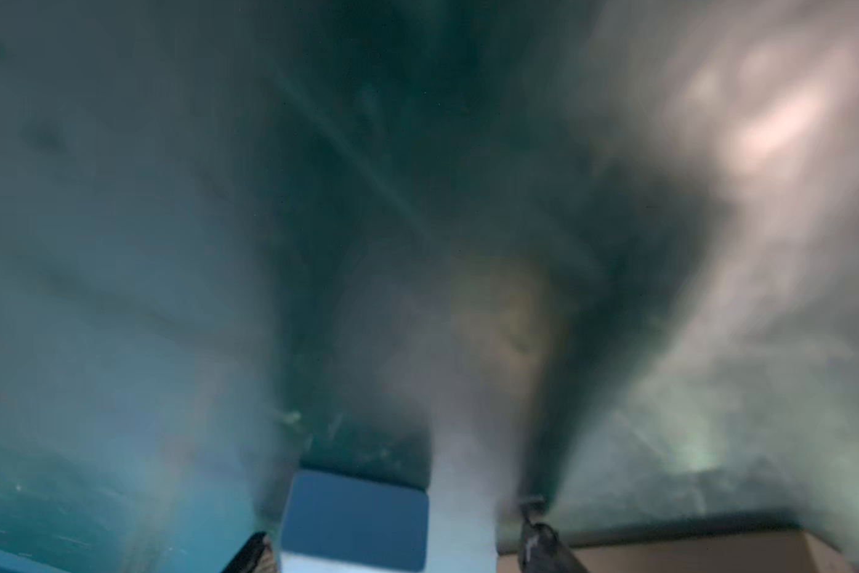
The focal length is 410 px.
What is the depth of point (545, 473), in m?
0.073
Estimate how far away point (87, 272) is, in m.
0.046
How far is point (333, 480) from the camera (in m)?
0.085
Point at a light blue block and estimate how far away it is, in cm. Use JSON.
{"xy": [353, 528], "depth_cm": 8.1}
